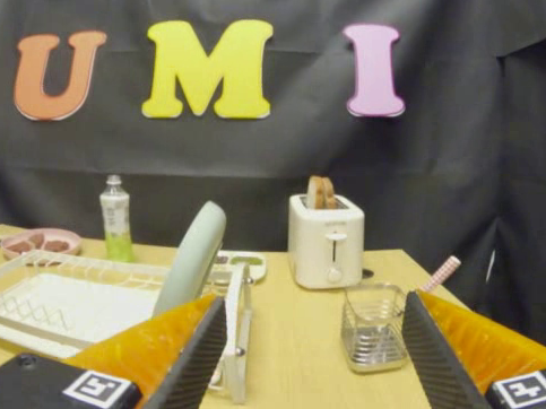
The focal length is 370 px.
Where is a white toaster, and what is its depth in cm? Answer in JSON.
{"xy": [326, 240], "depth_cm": 63.8}
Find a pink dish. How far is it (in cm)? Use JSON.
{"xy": [40, 241], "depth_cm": 65.3}
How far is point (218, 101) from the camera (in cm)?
93.3
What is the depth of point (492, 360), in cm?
8.3
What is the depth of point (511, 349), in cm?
8.6
